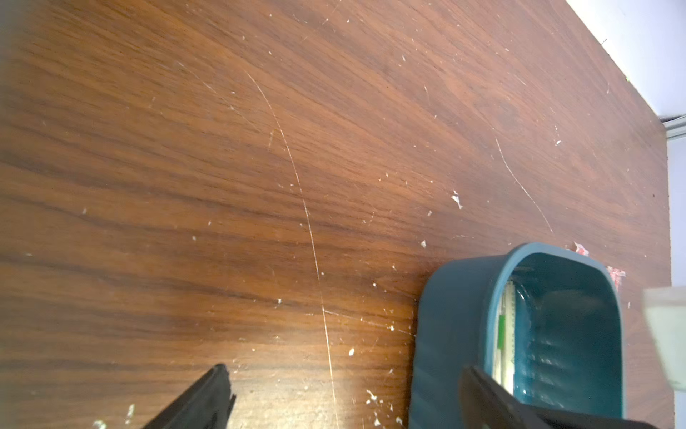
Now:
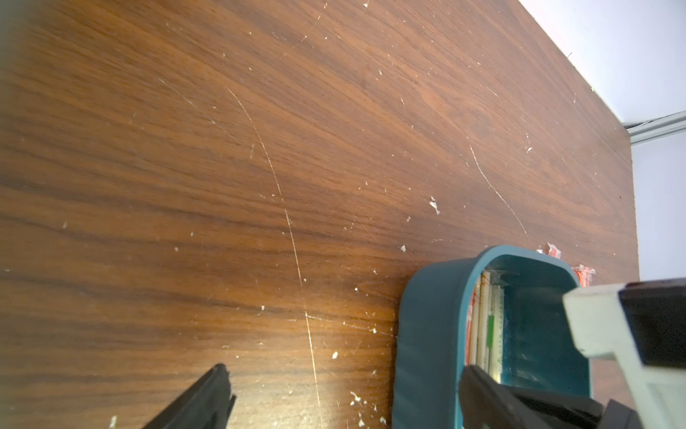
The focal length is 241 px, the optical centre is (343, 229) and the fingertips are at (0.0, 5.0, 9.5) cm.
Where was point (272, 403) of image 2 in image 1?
[287, 398]
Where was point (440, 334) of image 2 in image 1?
[464, 335]
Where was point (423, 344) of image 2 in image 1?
[445, 344]
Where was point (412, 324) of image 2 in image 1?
[433, 322]
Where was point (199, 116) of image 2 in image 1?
[218, 102]
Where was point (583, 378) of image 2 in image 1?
[617, 387]
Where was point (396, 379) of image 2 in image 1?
[414, 378]
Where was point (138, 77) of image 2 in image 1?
[157, 60]
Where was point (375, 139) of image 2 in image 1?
[397, 129]
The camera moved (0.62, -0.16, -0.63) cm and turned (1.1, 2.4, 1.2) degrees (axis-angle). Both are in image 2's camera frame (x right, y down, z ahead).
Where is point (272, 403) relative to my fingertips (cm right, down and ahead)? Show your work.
Match in image 1: (287, 398)
Lens distortion: small
Without the rotation = (287, 398) rotated by (-1.1, -2.4, -1.2) degrees = (279, 408)
Parallax in x = 279 − 272 = 7 px, too small to triangulate
Depth by eye ≈ 14.1 cm
Right of the camera ≈ -4.2 cm
Down from the camera ≈ 9.4 cm
Offset = (right, down, depth) − fingertips = (-4.2, 9.4, 14.1) − (0.0, 5.0, 9.5) = (-4.2, 4.4, 4.6) cm
Between the fingers? no
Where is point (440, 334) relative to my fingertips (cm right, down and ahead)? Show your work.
Match in image 1: (464, 335)
Lens distortion: small
Without the rotation = (464, 335) rotated by (-1.1, -2.4, -1.2) degrees = (455, 336)
Parallax in x = 455 − 440 = 15 px
Pixels from centre = 455 − 343 = 112 px
Depth = (focal length × move right − pixels from centre × move ahead) / parallax = (241 × 0.62 − 112 × (-0.63)) / 15 = (149.42 − (-70.56)) / 15 = 219.98 / 15 = 14.7 cm
Right of the camera ≈ 5.9 cm
Down from the camera ≈ 5.9 cm
Offset = (right, down, depth) − fingertips = (5.9, 5.9, 14.7) − (0.0, 5.0, 9.5) = (5.9, 0.9, 5.2) cm
Between the fingers? no
